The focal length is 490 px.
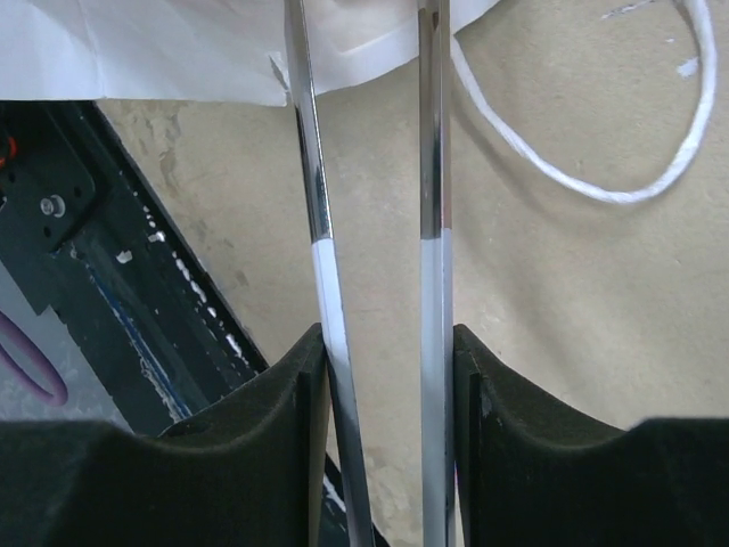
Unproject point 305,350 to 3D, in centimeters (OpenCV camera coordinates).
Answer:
(-1.4, 1.8, 11.7)

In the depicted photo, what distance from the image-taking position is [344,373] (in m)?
0.13

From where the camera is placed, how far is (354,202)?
22.7 centimetres

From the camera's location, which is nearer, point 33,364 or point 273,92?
point 273,92

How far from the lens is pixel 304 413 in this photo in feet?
0.30

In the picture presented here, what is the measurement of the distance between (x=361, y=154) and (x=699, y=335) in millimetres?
155

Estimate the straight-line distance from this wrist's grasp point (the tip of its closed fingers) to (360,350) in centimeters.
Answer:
9.6

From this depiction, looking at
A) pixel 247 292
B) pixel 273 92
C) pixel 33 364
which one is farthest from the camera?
pixel 33 364

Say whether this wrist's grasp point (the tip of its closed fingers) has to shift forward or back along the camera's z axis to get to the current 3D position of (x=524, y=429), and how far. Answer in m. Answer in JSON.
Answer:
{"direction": "back", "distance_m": 0.080}

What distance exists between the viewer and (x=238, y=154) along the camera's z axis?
0.25 metres

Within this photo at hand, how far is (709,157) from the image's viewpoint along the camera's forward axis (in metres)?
0.16

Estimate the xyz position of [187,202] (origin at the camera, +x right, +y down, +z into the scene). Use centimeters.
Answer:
(-9.5, -3.8, 27.1)

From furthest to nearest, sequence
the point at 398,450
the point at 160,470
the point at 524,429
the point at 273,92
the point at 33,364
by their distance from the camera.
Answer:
the point at 33,364 → the point at 398,450 → the point at 273,92 → the point at 524,429 → the point at 160,470

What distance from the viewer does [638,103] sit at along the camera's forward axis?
169mm

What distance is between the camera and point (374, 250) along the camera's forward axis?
8.96 inches

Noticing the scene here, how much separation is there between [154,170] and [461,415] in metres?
0.24

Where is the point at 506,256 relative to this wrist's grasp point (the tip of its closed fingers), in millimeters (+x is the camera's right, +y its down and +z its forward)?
(51, -25, 52)

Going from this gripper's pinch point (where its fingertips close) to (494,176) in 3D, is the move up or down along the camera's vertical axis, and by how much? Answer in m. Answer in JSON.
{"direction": "up", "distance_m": 0.057}

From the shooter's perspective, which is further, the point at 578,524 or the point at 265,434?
the point at 265,434

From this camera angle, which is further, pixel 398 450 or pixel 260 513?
pixel 398 450

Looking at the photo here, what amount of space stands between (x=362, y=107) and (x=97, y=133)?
0.545 ft

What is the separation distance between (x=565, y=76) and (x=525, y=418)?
0.15 m

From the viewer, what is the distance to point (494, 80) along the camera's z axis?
7.43 inches

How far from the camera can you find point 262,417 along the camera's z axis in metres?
0.08

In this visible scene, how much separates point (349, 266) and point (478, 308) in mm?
64

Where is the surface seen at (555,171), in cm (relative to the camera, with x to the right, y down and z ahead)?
(7.3, -3.9, 18.5)

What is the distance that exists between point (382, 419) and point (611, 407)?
0.351 feet
